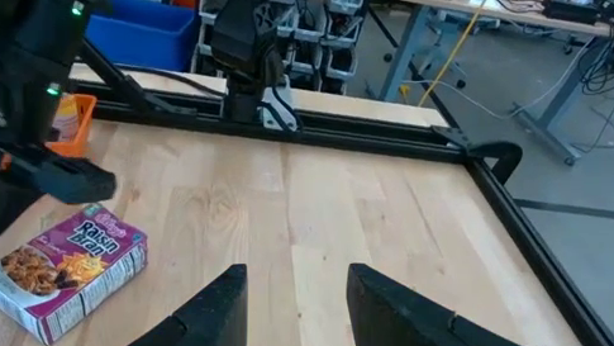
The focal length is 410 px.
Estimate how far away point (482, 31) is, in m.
4.241
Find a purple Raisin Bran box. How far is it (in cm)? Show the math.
Location: (53, 279)
Edge pixels: (10, 315), (122, 222)
Apparent span = √((122 - 10)² + (315 - 222)²) = 146 px
True span ≈ 11.8 cm
Distance = focal length · true span / apparent span = 410 · 11.8 / 146 = 33.1 cm
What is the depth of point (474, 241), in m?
0.515
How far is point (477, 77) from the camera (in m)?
3.258
